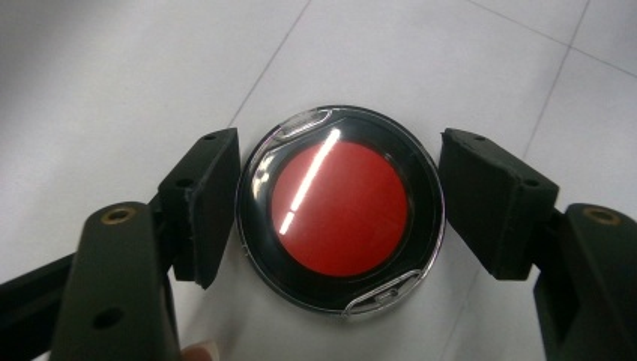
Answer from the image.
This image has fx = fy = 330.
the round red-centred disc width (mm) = 37
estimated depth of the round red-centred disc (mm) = 89
